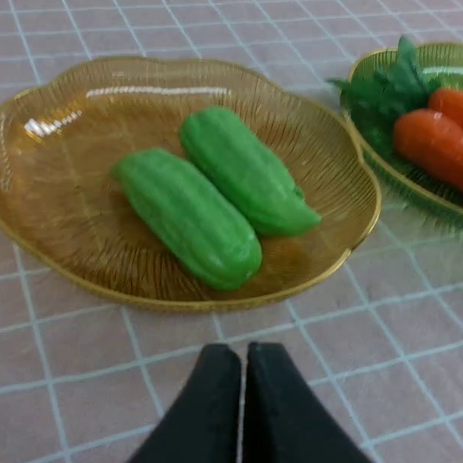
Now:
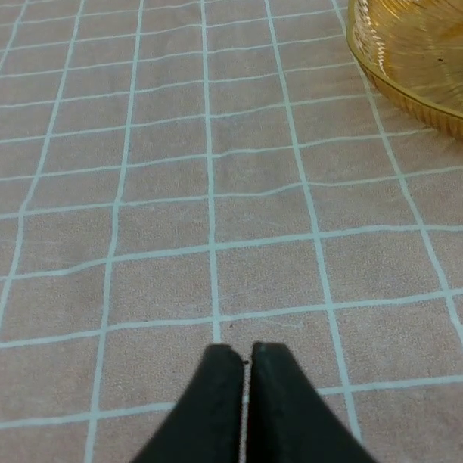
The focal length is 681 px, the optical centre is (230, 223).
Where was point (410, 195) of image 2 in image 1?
[41, 345]
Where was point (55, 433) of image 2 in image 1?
out of view
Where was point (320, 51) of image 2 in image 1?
out of view
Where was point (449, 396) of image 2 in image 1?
out of view
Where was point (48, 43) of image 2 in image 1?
out of view
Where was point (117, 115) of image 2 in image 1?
out of view
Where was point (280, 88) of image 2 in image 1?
out of view
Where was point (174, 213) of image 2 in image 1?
out of view
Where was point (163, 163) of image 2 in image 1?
out of view
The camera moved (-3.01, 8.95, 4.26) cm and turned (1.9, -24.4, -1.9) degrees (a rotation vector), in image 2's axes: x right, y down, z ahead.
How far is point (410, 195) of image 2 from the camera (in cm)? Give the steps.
Same point in image 1: (41, 345)
Lens distortion: small
With the camera's turn undone = (41, 345) rotated by (-1.9, 24.4, 1.9) degrees = (332, 364)
Shift in y = 364 - 195 = 169 px
Pixels from centre = 364 - 223 = 141 px
Depth = (focal length * move down - pixels from centre * move ahead) / shift = (681 * 8.95 - 141 * 4.26) / 169 = (6094.95 - 600.66) / 169 = 5494.29 / 169 = 32.5 cm
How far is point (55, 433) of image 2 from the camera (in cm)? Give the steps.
Same point in image 1: out of view, so can't triangulate
Estimated depth: about 24.8 cm
